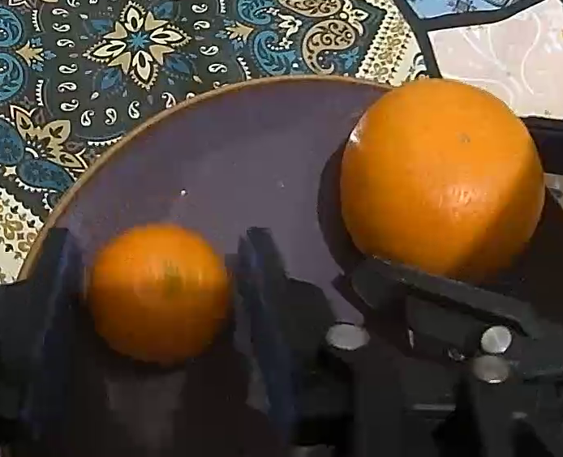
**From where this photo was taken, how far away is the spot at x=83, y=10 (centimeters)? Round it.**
Estimated at 17 centimeters.

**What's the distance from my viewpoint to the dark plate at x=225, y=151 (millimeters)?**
About 149 millimeters from the camera.

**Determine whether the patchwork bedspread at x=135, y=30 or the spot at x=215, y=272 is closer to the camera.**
The nearer one is the spot at x=215, y=272.

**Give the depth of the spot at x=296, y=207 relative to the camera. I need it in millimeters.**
It's 153 millimeters away.

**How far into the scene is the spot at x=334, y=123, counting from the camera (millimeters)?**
Approximately 163 millimeters.

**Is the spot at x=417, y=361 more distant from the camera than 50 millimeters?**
Yes

